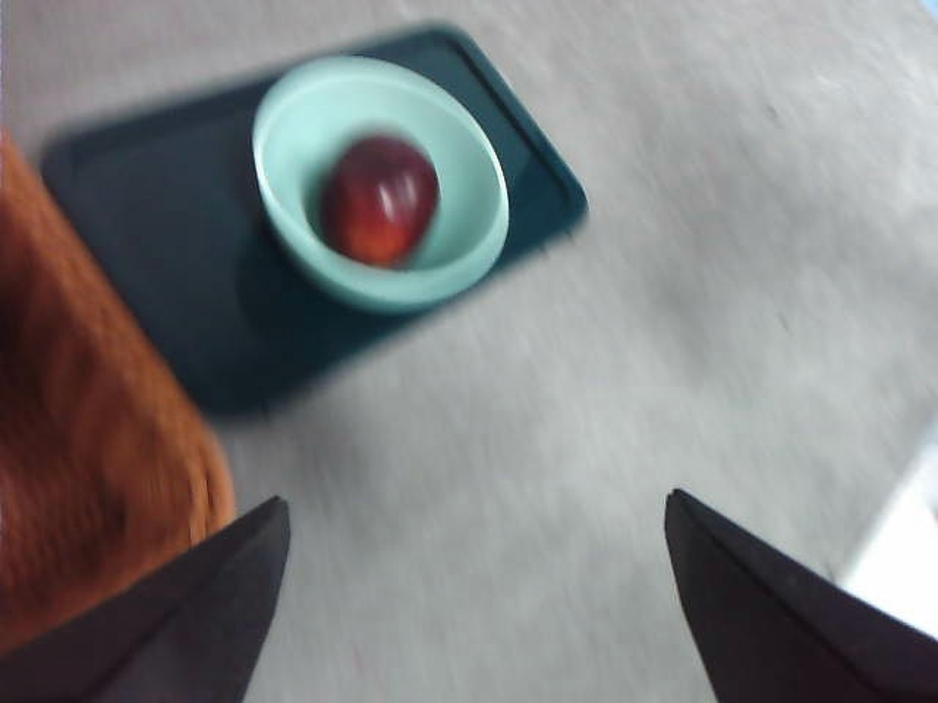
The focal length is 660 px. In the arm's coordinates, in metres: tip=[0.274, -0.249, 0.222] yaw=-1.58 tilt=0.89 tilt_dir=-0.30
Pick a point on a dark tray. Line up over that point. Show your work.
Dark tray: pixel (154, 189)
Where the gripper would land: (335, 625)
Error right in the image ≈ -0.110 m
Error up in the image ≈ 0.196 m
Image right, in the arm's axes = (cos(yaw), sin(yaw)) = (cos(-1.58), sin(-1.58)) = (-0.009, -1.000)
Image up, in the arm's axes = (-sin(yaw), cos(yaw)) = (1.000, -0.009)
Move = error right * image right + error up * image up = -0.110 * (-0.009, -1.000) + 0.196 * (1.000, -0.009) = (0.197, 0.108) m
Goal = tip + move = (0.274, -0.249) + (0.197, 0.108) = (0.471, -0.141) m
Distance to move = sqrt(0.197^2 + 0.108^2) = 0.225 m
Lined up before moving (within 0.02 m)? 0.225 >= 0.02, so no
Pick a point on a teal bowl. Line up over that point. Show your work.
Teal bowl: pixel (327, 103)
Where the gripper would land: (335, 625)
Error right in the image ≈ -0.035 m
Error up in the image ≈ 0.242 m
Image right, in the arm's axes = (cos(yaw), sin(yaw)) = (cos(-1.58), sin(-1.58)) = (-0.009, -1.000)
Image up, in the arm's axes = (-sin(yaw), cos(yaw)) = (1.000, -0.009)
Move = error right * image right + error up * image up = -0.035 * (-0.009, -1.000) + 0.242 * (1.000, -0.009) = (0.242, 0.033) m
Goal = tip + move = (0.274, -0.249) + (0.242, 0.033) = (0.516, -0.216) m
Distance to move = sqrt(0.242^2 + 0.033^2) = 0.244 m
Lined up before moving (within 0.02 m)? 0.244 >= 0.02, so no
